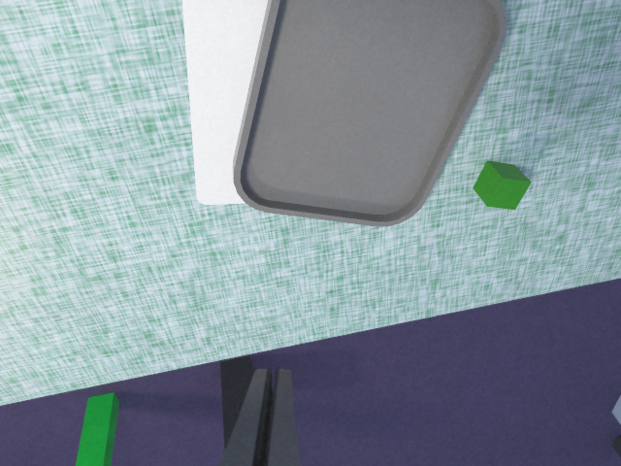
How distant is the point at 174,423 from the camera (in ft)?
7.10

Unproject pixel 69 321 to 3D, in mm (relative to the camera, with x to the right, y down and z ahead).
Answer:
(-238, 88, 495)

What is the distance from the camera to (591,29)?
1.320 feet

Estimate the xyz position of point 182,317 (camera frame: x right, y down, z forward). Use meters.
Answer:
(-0.133, 0.088, 0.519)

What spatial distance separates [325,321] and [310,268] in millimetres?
86

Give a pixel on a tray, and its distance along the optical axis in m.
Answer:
(360, 104), 0.402 m

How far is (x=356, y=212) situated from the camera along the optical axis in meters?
0.47

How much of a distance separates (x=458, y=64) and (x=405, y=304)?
276 millimetres

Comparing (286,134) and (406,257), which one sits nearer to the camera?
(286,134)

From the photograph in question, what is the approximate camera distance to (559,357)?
2395 millimetres

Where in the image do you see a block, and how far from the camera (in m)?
(501,184), 0.445 m

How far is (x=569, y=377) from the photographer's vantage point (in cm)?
252.5

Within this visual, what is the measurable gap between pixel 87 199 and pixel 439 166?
300mm

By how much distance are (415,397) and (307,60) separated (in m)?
2.27

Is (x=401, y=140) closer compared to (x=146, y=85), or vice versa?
(x=146, y=85)

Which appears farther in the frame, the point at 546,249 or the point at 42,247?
the point at 546,249

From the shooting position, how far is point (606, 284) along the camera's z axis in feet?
6.91

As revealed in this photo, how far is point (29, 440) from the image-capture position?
2.05m

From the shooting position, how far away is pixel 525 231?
532mm
